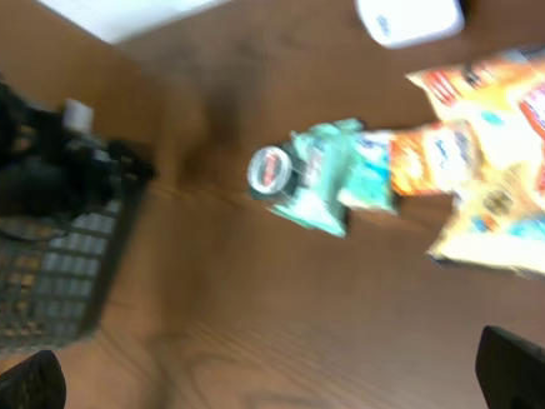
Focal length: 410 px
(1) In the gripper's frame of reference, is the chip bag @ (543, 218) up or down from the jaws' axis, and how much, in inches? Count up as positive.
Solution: -1.3
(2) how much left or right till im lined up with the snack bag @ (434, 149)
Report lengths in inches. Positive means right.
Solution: 5.5
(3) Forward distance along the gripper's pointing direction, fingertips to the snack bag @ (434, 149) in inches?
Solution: 9.8
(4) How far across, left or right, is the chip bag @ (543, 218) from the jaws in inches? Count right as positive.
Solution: 7.1
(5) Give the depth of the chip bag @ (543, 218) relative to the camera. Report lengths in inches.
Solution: 10.1
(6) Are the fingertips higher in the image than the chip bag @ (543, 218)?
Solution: no
